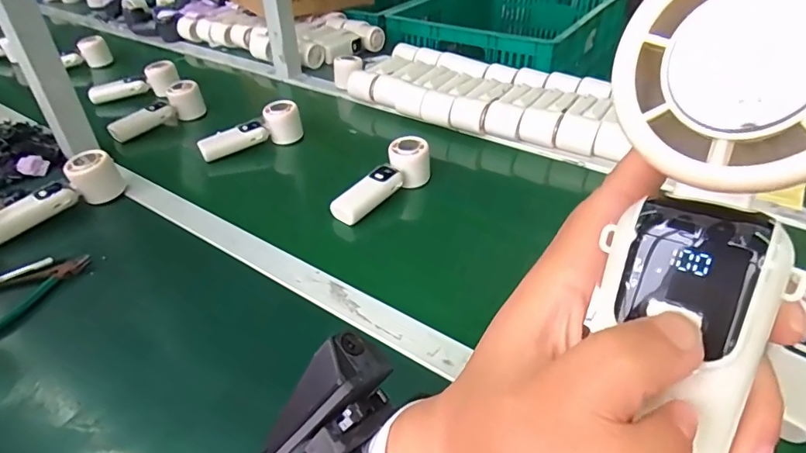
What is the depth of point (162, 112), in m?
0.833
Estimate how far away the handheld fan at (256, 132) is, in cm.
79.8
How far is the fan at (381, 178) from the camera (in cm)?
66.1
